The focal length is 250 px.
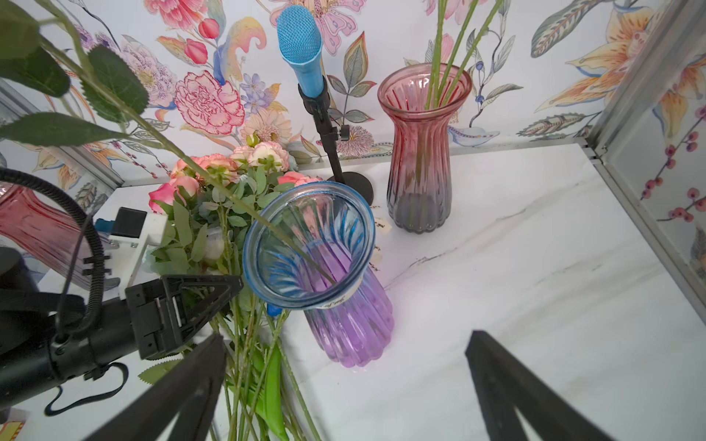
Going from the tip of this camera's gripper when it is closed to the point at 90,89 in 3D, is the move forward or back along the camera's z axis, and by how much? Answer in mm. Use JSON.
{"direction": "forward", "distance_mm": 43}

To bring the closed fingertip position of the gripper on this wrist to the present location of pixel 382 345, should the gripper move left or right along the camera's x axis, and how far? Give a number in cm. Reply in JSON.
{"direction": "right", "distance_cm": 4.1}

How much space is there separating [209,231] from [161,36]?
325mm

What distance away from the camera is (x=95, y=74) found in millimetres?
134

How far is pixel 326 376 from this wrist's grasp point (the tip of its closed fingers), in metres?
0.27

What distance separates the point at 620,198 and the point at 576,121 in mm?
157

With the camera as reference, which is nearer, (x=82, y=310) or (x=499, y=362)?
(x=499, y=362)

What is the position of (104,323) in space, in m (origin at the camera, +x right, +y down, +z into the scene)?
(-0.224, 0.098, 0.230)

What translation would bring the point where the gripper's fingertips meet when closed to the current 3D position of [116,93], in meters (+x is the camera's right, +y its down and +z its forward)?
(-0.132, -0.114, 0.046)

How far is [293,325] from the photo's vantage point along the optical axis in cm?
36.5

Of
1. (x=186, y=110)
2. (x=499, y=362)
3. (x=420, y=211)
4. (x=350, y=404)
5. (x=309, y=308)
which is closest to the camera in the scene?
(x=499, y=362)

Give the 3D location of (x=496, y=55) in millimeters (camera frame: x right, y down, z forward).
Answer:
(244, -232, 394)

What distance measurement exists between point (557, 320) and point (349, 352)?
258mm

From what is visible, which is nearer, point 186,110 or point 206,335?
point 206,335

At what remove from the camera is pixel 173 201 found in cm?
39.2

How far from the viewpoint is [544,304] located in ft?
1.03

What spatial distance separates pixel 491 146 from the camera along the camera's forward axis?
20.32 inches

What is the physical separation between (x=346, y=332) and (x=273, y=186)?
29.5 cm

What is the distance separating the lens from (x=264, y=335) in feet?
1.19

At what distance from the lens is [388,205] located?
419 mm

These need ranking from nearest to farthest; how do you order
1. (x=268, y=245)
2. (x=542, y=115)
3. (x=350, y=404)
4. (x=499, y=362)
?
1. (x=499, y=362)
2. (x=268, y=245)
3. (x=350, y=404)
4. (x=542, y=115)

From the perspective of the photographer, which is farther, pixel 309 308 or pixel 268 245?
pixel 268 245

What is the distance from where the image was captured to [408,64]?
0.42m

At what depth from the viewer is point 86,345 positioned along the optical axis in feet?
0.72

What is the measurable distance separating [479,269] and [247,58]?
1.646 ft

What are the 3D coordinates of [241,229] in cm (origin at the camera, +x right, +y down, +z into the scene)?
(-18.7, 3.1, 44.7)

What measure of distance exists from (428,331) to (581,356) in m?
0.17
